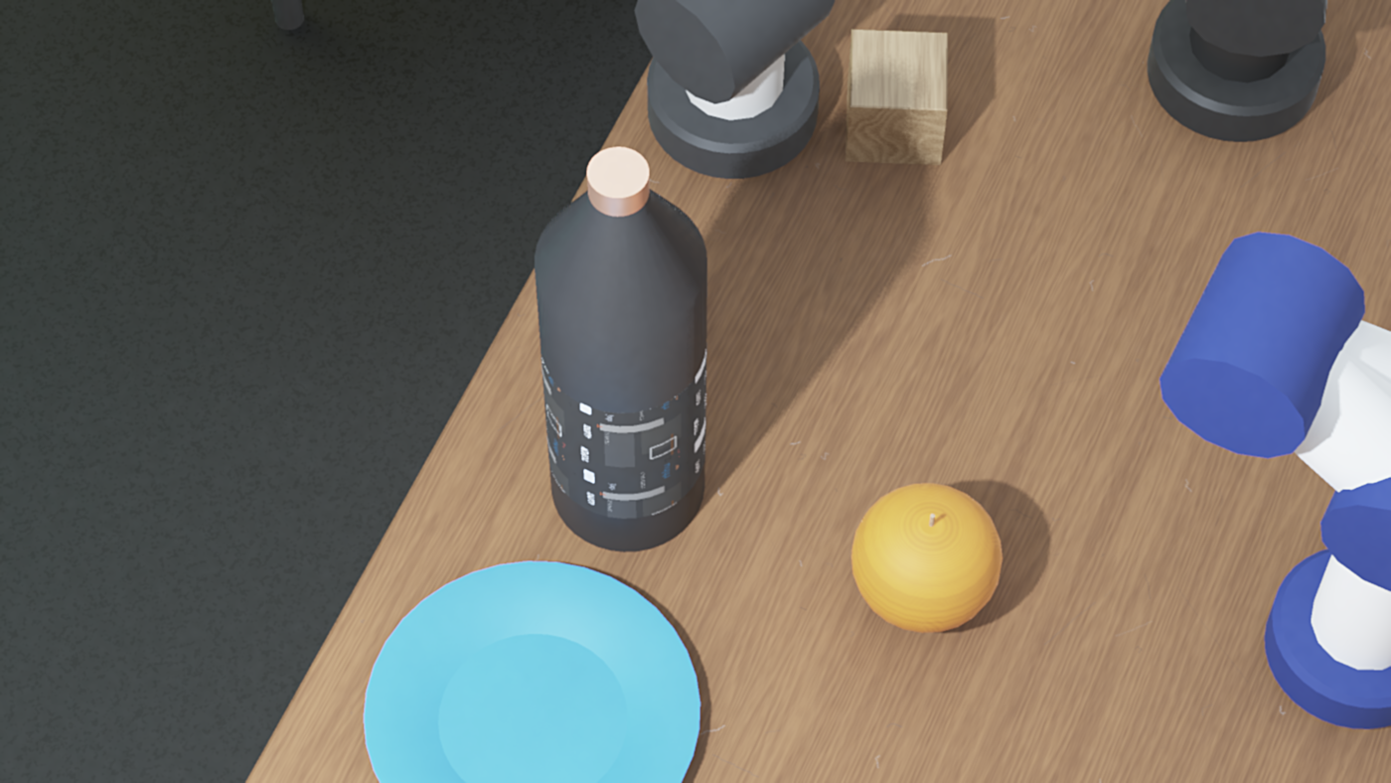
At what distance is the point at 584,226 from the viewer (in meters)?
1.534

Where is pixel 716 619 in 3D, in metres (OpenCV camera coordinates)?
(0.012, 0.127, 1.735)

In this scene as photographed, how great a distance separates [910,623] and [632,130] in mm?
389

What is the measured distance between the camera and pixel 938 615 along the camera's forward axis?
1684 mm

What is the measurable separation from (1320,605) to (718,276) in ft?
1.349

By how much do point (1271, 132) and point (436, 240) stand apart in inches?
44.92

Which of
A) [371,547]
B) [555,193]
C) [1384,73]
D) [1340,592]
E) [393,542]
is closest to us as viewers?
[1340,592]

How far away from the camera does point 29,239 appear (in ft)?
9.417

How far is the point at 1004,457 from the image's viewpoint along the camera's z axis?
178.8cm

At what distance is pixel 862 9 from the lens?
6.410ft

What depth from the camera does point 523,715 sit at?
5.576 feet

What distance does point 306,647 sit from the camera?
8.720 ft

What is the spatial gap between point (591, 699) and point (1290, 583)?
38.8 cm

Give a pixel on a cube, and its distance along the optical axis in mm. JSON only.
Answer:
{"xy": [896, 96], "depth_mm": 1848}

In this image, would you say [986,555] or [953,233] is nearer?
[986,555]

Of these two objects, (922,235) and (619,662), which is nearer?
(619,662)

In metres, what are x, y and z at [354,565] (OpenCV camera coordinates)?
(-0.296, 0.151, 2.698)

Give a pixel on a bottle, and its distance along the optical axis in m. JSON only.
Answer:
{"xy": [623, 359], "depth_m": 1.577}

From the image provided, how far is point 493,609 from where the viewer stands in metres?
1.725
